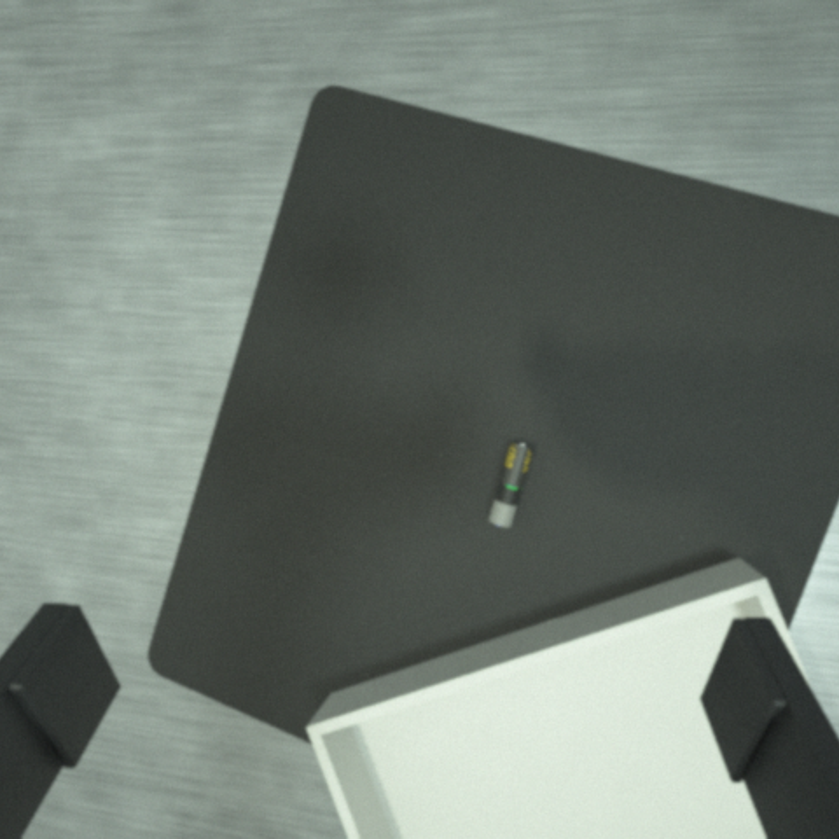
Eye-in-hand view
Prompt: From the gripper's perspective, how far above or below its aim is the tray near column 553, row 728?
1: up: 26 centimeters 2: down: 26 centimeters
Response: 2: down: 26 centimeters

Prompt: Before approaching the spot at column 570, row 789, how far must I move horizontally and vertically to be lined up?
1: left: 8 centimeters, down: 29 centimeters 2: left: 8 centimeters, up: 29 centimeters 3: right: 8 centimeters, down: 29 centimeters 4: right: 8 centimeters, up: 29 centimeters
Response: 3: right: 8 centimeters, down: 29 centimeters

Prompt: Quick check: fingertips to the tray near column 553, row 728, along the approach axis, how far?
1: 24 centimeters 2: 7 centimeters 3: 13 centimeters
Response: 3: 13 centimeters

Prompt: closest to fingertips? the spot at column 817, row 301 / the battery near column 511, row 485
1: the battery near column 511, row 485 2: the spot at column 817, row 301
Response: 1: the battery near column 511, row 485

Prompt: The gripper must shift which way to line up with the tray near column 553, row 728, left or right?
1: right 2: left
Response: 1: right

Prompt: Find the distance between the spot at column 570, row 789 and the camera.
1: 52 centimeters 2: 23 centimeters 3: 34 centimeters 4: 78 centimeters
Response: 3: 34 centimeters

